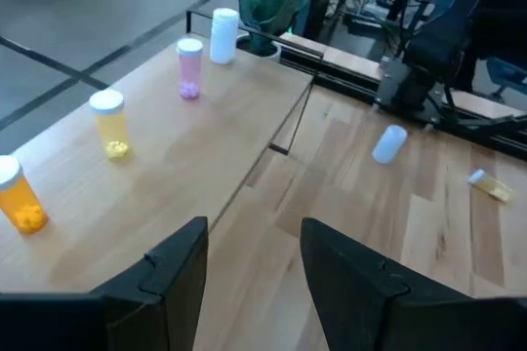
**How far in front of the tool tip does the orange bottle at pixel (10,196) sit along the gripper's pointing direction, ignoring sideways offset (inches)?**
3.6 inches

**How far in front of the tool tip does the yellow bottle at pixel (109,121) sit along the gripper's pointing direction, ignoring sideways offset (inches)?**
6.5 inches

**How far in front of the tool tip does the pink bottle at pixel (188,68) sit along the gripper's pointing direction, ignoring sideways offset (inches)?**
10.3 inches

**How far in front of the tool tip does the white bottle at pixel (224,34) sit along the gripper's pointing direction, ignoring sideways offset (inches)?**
13.1 inches

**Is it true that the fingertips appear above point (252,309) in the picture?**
yes

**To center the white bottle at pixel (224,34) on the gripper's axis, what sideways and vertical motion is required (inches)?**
0.8 inches left and 3.5 inches up

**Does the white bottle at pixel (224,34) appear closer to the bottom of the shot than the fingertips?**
no

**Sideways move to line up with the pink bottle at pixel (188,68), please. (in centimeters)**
5.7 centimeters left

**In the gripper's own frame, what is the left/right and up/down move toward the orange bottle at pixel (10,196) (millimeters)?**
156 millimeters left and 26 millimeters down

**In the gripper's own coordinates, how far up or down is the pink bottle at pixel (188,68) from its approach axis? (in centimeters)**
5.1 centimeters up

